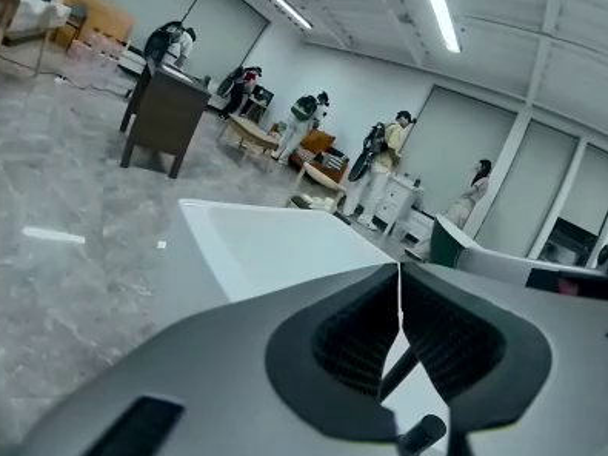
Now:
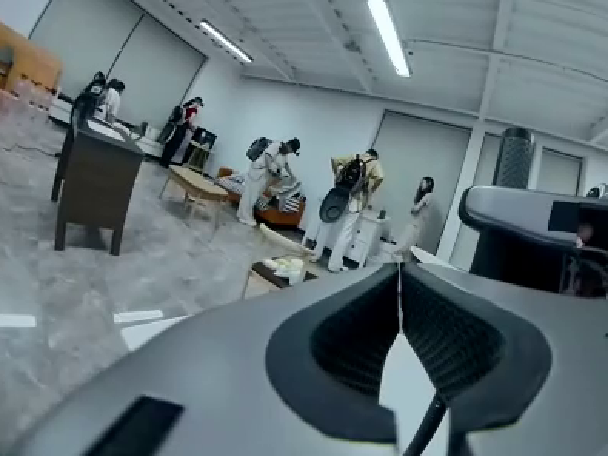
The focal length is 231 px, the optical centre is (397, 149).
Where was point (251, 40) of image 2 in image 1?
[312, 8]
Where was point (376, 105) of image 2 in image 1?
[426, 79]
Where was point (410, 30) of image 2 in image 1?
[462, 6]
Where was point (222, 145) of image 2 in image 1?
[278, 103]
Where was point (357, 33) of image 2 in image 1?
[412, 6]
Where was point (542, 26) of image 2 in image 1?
[594, 14]
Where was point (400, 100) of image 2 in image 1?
[449, 77]
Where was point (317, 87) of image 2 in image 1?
[371, 57]
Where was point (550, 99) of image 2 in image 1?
[599, 92]
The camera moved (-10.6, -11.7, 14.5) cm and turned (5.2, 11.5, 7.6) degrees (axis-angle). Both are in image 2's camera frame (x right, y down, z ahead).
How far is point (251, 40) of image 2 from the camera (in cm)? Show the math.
Same point in image 1: (312, 8)
Lens distortion: too large to triangulate
Estimated depth ≈ 349.9 cm
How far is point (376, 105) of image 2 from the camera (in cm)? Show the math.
Same point in image 1: (426, 79)
Lens distortion: small
Without the rotation = (426, 79) rotated by (-5.2, -11.5, -7.6) degrees = (372, 101)
Disparity in x = 372 - 376 = -4 px, too small to triangulate
Estimated depth ≈ 419.0 cm
